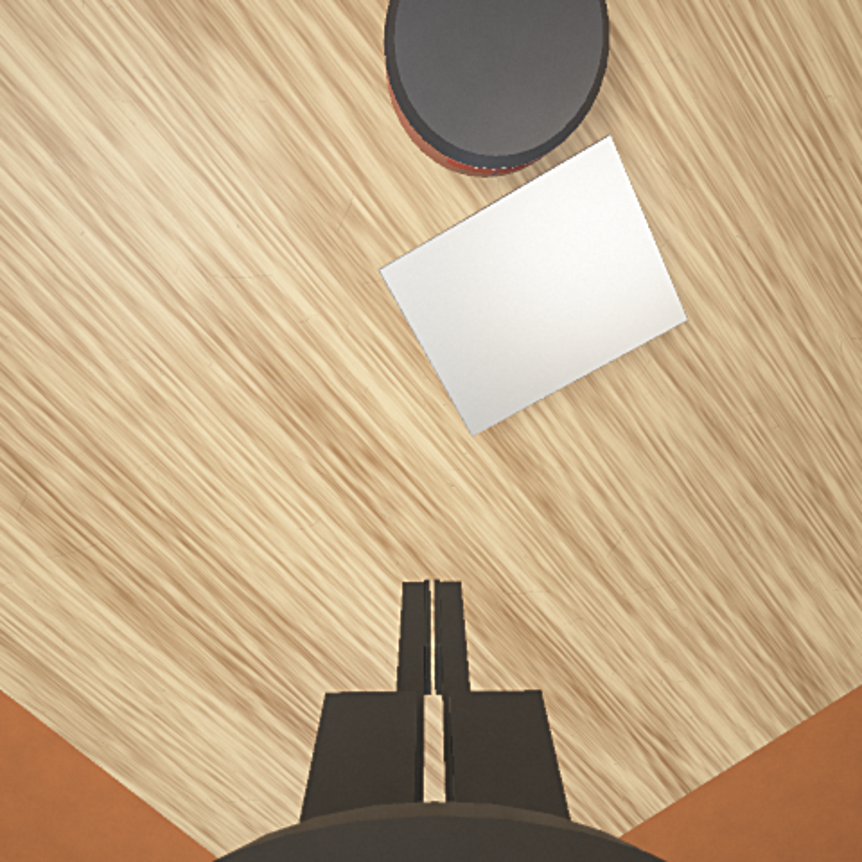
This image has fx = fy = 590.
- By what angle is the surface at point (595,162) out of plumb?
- Roughly 90 degrees
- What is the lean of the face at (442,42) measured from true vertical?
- Roughly 90 degrees
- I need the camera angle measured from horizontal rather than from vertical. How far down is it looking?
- Roughly 73 degrees
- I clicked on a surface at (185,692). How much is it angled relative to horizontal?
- Roughly 0 degrees
